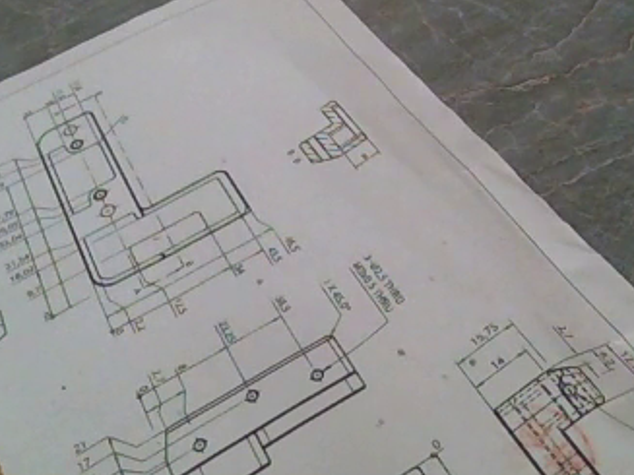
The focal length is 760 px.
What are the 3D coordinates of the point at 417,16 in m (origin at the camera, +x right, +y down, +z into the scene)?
(0.036, -0.078, 0.263)

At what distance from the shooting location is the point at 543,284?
0.19 m

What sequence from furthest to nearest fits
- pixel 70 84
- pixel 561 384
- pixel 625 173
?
pixel 70 84, pixel 625 173, pixel 561 384

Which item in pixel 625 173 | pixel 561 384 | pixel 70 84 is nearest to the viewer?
pixel 561 384

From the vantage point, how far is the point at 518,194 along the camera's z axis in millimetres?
206

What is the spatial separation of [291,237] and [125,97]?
9.0cm

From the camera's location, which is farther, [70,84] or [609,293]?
[70,84]

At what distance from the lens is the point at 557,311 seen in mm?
183

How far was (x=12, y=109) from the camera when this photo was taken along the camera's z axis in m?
0.27

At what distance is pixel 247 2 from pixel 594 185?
0.15 m

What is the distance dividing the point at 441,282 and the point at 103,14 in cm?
18.1

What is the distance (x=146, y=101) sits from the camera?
257 mm

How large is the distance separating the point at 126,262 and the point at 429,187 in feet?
0.28

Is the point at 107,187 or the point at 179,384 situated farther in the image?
the point at 107,187

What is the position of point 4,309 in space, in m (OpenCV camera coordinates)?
(-0.084, 0.019, 0.214)

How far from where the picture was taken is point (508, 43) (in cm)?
24.6

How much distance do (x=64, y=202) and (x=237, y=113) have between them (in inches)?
2.33

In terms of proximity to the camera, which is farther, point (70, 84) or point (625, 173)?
point (70, 84)

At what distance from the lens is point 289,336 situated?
192mm

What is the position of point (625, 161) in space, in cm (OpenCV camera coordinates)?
(8.7, -2.1, 20.7)

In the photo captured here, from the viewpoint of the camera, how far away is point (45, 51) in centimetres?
28.8

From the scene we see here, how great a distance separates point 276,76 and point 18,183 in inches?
3.47

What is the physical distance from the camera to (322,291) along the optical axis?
19.8 centimetres
